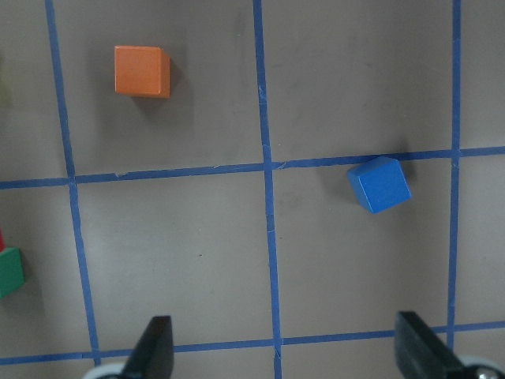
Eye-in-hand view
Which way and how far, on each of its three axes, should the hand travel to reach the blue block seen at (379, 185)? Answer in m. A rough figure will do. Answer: 0.13 m to the right, then 0.04 m up, then 0.26 m forward
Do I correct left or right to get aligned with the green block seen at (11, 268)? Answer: left
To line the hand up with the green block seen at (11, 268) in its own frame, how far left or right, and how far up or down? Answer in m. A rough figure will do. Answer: 0.32 m to the left, then 0.07 m down
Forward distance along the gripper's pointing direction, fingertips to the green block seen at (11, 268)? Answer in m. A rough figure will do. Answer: 0.29 m
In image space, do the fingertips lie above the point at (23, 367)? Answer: yes
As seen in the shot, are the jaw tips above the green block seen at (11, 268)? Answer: no
